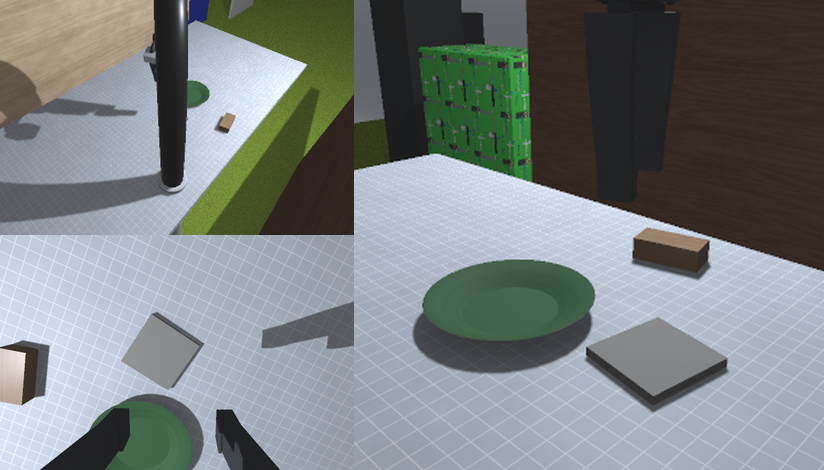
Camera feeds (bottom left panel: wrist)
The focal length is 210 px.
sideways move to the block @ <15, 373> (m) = left 0.224
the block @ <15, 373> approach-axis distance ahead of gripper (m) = 0.131
